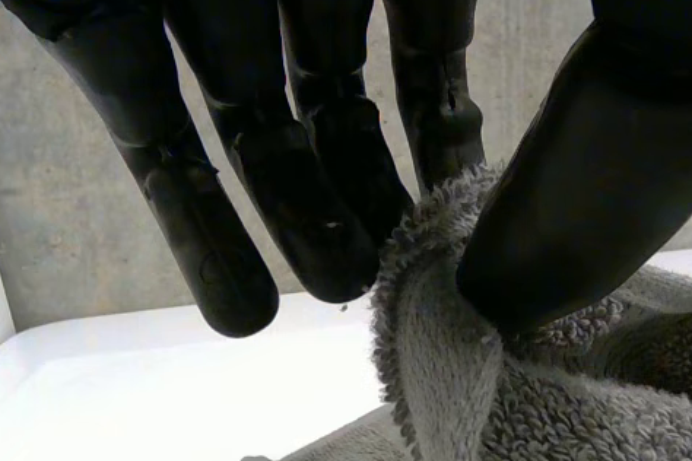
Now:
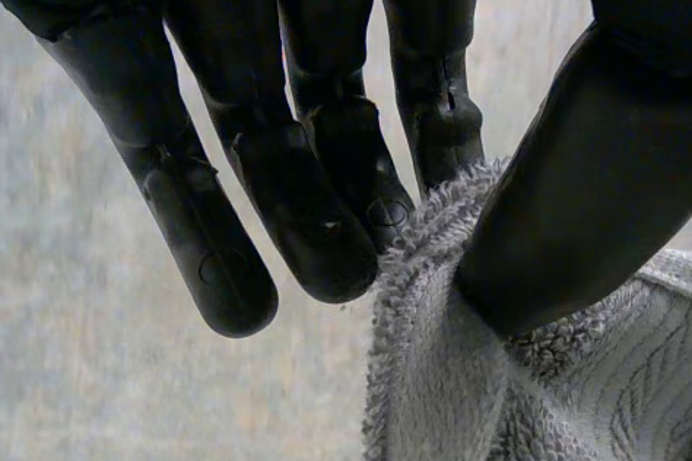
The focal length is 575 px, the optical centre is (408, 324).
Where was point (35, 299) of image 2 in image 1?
[20, 61]
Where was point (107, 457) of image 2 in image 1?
[123, 213]
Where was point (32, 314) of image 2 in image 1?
[21, 76]
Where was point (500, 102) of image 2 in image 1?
out of view
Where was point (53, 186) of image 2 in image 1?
out of view
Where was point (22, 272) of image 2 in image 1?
out of view
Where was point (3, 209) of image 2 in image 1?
out of view
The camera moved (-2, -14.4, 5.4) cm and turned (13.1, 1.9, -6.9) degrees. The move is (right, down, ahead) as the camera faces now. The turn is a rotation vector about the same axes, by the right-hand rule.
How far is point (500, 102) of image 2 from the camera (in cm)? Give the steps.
In image 1: out of view, so can't triangulate
Estimated depth ≈ 60.2 cm
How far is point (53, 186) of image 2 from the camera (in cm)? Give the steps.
In image 1: out of view, so can't triangulate
Estimated depth ≈ 51.4 cm
